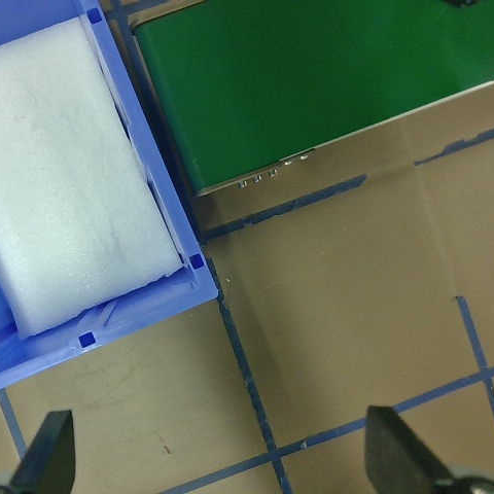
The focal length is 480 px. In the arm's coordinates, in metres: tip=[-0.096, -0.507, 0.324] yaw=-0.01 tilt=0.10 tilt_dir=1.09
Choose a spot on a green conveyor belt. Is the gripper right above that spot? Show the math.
Green conveyor belt: at (261, 81)
Spot straight below the gripper: (177, 299)
Offset right in the picture ≈ 0.071 m
Offset up in the picture ≈ 0.195 m
Picture right, in the arm's axes = (cos(yaw), sin(yaw)) = (cos(-0.01), sin(-0.01)) = (1.000, -0.010)
Picture up, in the arm's axes = (-sin(yaw), cos(yaw)) = (0.010, 1.000)
Move = offset right × picture right + offset up × picture up = 0.071 × (1.000, -0.010) + 0.195 × (0.010, 1.000) = (0.073, 0.194) m
New position = tip + move = (-0.096, -0.507) + (0.073, 0.194) = (-0.023, -0.313) m
Length of the move = √(0.073² + 0.194²) = 0.207 m
Lined up (within 0.02 m)? 0.207 ≥ 0.02, so no
